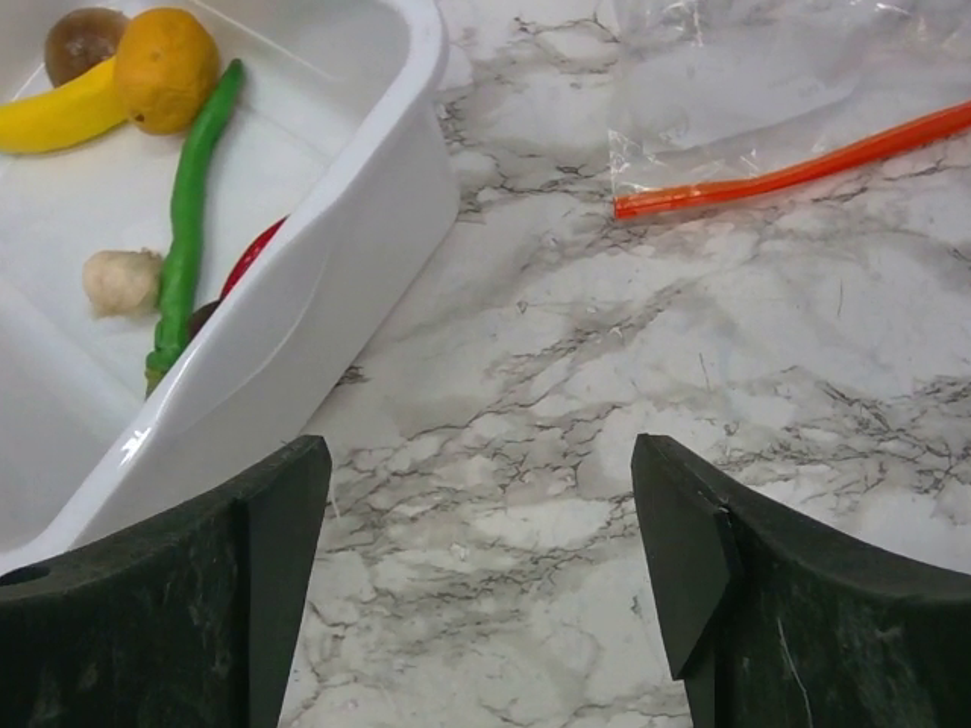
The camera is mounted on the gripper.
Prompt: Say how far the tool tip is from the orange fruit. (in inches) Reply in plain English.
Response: approx 16.0 in

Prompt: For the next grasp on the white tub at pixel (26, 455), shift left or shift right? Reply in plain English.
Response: Confirmed: left.

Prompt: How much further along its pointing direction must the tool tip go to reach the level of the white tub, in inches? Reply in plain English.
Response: Something like 4.1 in.

